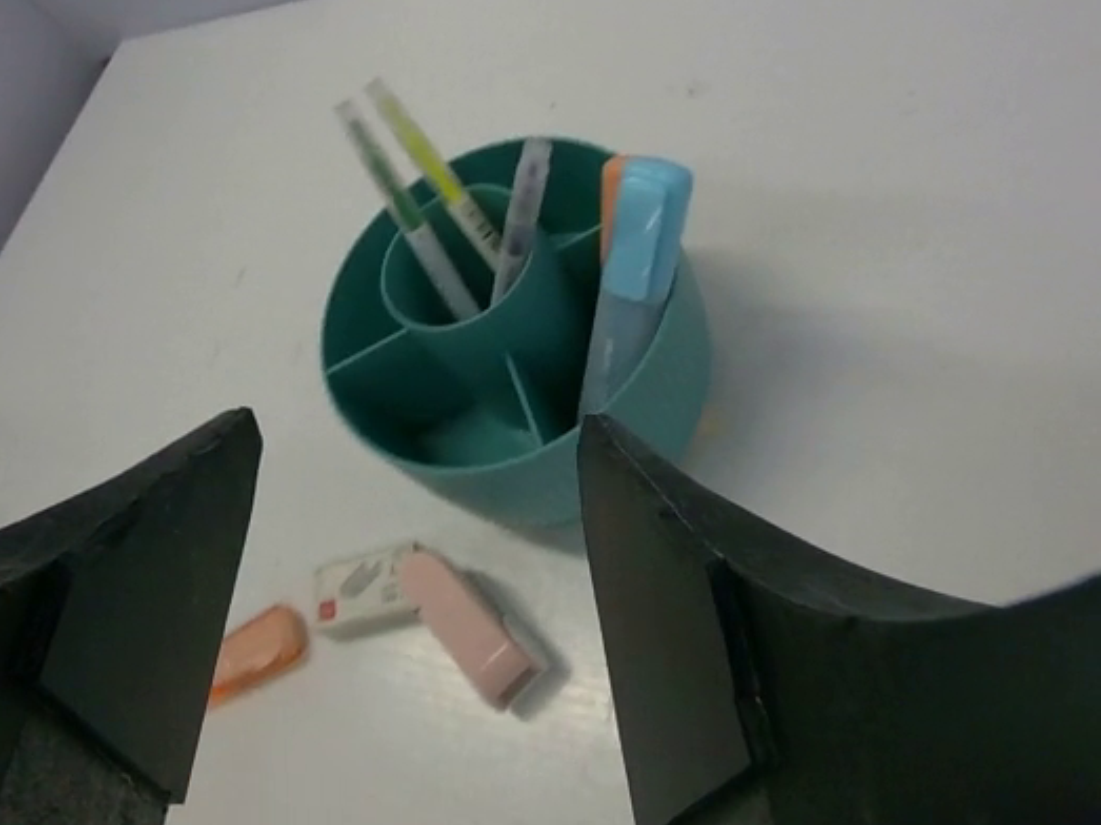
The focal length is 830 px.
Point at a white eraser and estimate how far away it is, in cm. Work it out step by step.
Location: (358, 596)
Endpoints: (358, 557), (377, 628)
Apparent size = √((377 − 358)² + (628 − 557)²) = 73 px
Actual size ≈ 3.2 cm
Depth = focal length × actual size ÷ apparent size = 830 × 3.2 ÷ 73 = 36.4 cm
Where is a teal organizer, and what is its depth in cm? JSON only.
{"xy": [504, 419], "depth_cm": 35.3}
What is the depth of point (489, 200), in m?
0.31
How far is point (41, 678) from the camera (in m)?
0.07
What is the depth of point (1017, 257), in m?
0.32
